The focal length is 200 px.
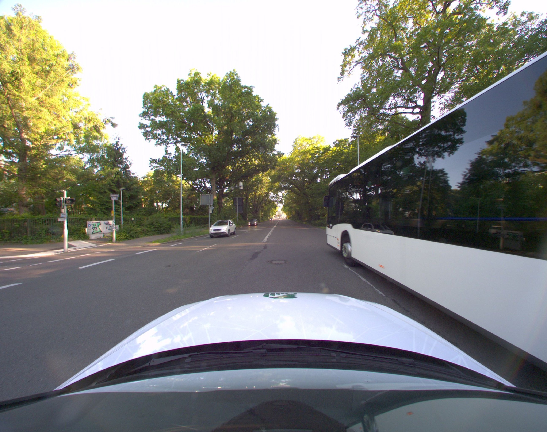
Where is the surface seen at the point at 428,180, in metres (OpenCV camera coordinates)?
(4.18, -0.93, 5.67)

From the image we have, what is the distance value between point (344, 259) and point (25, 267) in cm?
1155

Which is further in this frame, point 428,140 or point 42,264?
point 42,264

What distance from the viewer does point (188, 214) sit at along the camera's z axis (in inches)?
1681

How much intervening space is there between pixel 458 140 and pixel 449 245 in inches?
49.1

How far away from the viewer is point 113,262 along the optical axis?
8.09 metres

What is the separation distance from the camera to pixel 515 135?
9.98 feet

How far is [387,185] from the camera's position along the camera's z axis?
6599mm

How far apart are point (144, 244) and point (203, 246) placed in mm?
5765

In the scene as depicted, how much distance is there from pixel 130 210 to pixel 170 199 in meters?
20.0

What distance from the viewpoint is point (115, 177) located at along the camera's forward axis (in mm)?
22653

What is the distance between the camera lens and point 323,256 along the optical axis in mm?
7725

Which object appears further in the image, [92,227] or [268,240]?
[92,227]

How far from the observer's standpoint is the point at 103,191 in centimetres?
2510

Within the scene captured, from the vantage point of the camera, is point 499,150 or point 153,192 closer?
point 499,150

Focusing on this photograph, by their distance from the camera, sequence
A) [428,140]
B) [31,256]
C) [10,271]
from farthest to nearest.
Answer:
[31,256]
[10,271]
[428,140]

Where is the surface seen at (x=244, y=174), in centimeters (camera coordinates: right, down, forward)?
(-499, -612, 3149)

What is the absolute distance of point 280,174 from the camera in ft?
136

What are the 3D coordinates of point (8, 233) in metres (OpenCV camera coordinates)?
(-19.41, 1.34, 14.79)

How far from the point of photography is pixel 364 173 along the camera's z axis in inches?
197

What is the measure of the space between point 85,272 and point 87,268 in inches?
23.7

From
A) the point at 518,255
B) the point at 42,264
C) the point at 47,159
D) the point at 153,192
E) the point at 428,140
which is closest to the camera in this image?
the point at 518,255

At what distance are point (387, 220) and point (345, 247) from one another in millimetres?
2198
